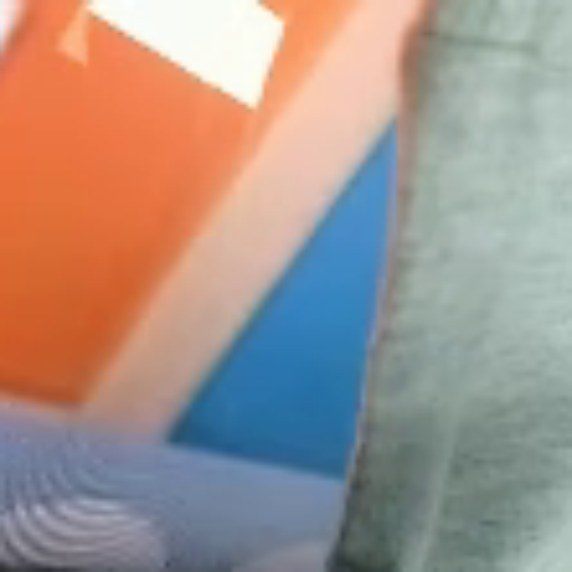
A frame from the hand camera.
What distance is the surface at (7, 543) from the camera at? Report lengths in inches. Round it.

6 inches

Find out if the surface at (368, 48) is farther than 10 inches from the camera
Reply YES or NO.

NO

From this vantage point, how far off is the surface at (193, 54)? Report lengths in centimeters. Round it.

12 centimeters

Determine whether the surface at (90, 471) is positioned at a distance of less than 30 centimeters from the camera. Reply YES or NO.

YES

